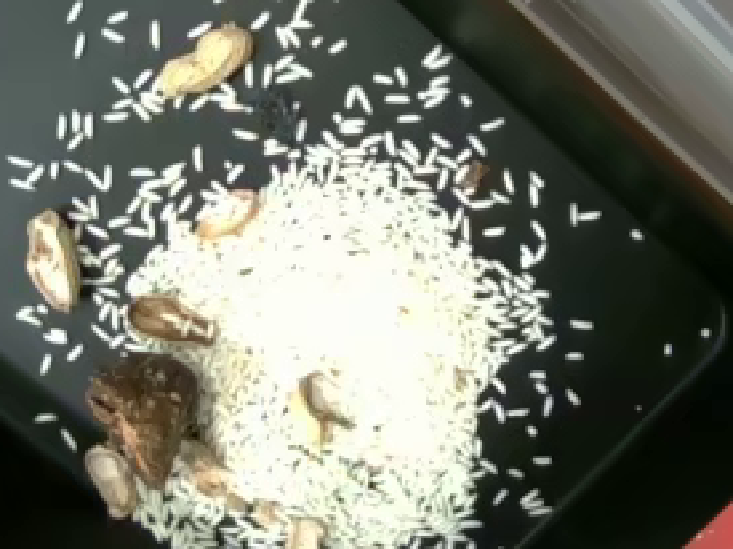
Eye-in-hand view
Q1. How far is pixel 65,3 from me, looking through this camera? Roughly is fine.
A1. 23 centimeters

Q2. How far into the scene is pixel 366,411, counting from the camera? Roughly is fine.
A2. 25 centimeters

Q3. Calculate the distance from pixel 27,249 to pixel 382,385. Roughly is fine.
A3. 11 centimeters

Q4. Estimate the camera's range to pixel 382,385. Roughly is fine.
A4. 24 centimeters

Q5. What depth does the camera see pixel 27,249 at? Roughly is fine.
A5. 25 centimeters

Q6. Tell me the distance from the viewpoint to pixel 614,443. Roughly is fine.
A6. 25 centimeters

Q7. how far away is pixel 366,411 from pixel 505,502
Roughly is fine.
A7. 5 centimeters

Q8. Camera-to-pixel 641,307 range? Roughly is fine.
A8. 24 centimeters

